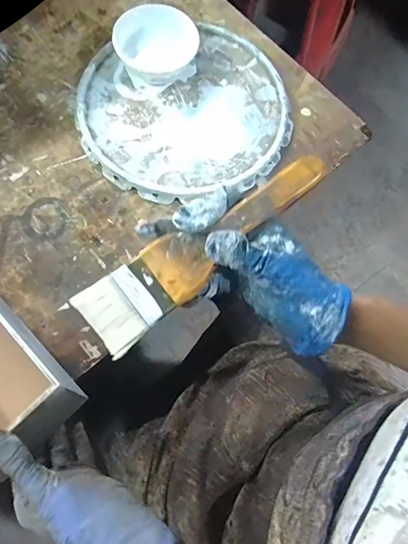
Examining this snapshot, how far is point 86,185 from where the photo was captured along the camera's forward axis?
0.507m

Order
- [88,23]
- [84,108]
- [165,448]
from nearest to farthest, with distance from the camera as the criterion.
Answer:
[165,448]
[84,108]
[88,23]

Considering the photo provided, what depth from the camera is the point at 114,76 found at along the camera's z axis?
555mm

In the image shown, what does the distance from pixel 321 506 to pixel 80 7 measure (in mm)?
729

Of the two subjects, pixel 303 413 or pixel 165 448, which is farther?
pixel 165 448

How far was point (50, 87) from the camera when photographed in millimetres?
555

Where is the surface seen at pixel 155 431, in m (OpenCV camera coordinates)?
(-0.061, 0.200, 0.472)

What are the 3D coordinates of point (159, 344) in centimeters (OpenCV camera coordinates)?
(-11.9, 19.3, 101.1)

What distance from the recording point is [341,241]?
1.161 m

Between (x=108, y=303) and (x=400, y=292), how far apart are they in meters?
1.077

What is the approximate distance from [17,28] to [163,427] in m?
0.629

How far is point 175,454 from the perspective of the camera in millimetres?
449

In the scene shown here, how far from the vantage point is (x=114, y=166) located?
0.500 m

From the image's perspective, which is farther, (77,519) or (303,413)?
(303,413)

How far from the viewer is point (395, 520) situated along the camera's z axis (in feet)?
0.582

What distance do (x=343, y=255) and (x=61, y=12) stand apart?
930 mm

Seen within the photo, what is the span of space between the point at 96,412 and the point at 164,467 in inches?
6.38

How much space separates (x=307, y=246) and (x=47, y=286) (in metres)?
0.889

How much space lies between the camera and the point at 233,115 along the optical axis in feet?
1.814

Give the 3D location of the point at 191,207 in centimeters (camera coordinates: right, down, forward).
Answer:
(-0.9, -4.8, 28.1)

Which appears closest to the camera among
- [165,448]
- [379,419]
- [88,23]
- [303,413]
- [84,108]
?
[379,419]

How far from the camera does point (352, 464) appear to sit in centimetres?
22.8

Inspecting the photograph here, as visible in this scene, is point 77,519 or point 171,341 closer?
point 77,519
